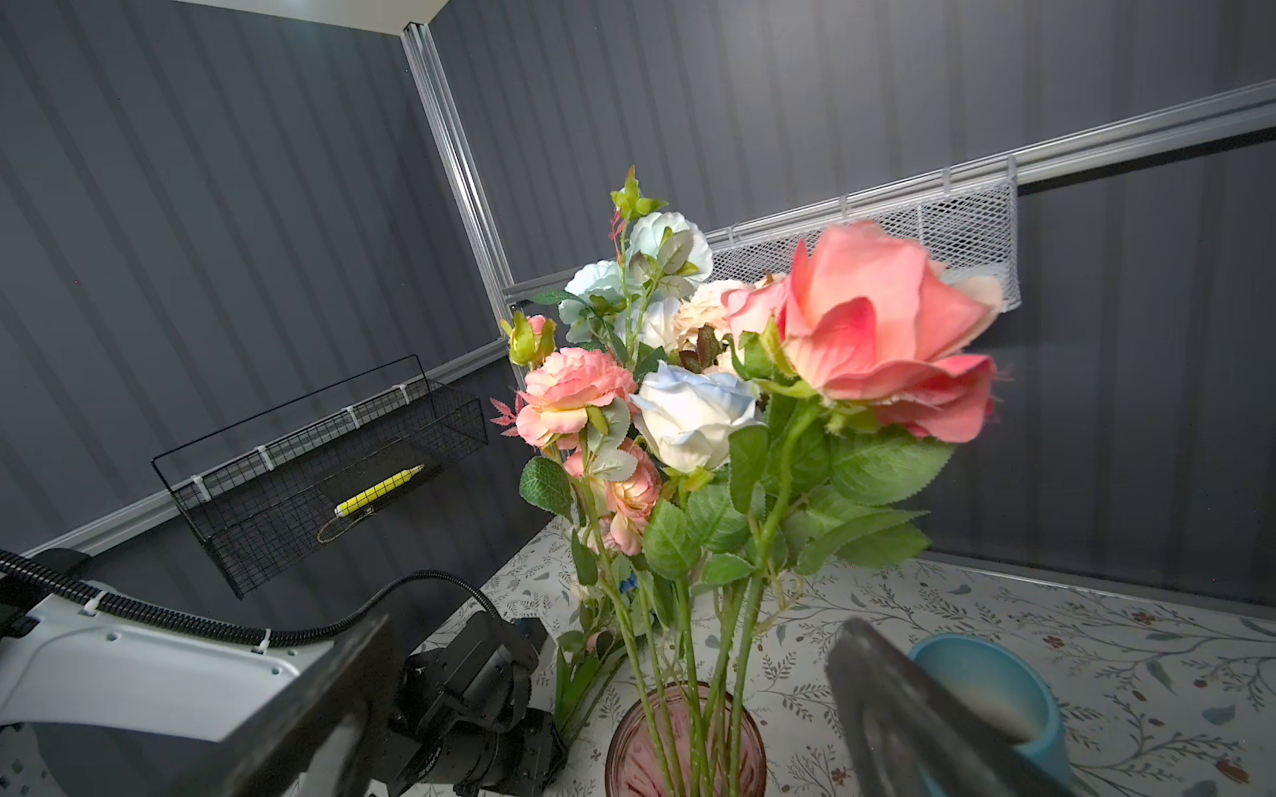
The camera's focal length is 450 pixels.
in the photo, does the vase have to go down or up to get to the pale rose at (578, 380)? -> Up
Would a 1.9 cm gap between the fingers be too small for the pale rose? Answer yes or no. -> Yes
